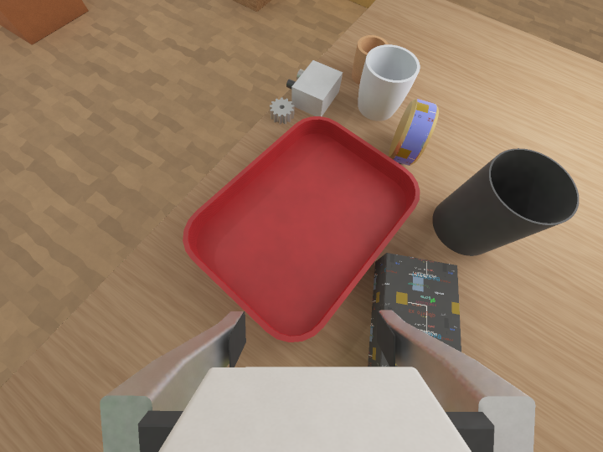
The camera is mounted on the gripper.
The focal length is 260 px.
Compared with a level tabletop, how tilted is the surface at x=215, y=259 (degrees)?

0 degrees.

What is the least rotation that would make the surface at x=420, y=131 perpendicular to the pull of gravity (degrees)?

40 degrees.

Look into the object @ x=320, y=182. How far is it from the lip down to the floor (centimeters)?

2.9 cm.

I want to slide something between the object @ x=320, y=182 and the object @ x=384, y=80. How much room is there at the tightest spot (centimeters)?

6.5 cm.

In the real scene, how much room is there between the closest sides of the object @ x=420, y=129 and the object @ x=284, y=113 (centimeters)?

16.3 cm.

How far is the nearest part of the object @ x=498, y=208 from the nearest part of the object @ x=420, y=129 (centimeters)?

6.3 cm.

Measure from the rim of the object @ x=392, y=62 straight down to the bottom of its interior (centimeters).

7.3 cm.

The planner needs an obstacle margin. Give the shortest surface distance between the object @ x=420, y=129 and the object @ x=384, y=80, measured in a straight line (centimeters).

1.9 cm.

